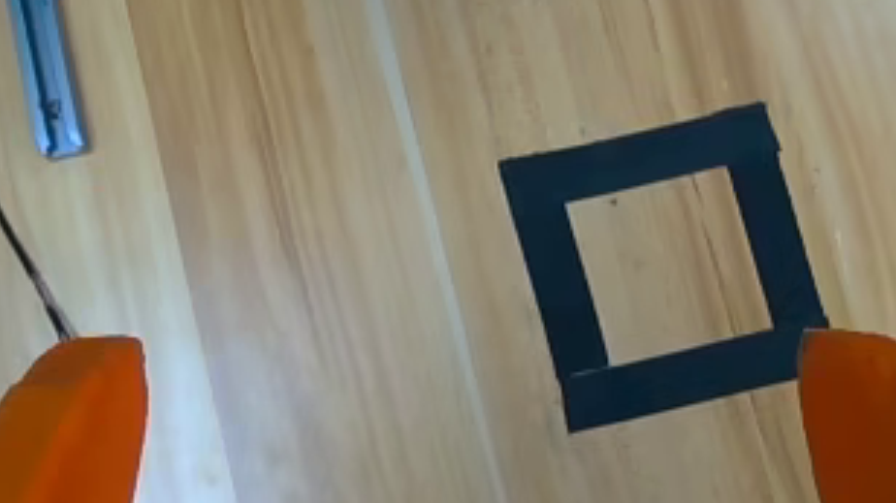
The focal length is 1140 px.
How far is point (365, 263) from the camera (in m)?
0.41
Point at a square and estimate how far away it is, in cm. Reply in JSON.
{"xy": [600, 393], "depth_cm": 41.0}
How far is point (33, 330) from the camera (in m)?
0.40
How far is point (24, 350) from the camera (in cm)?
40.0
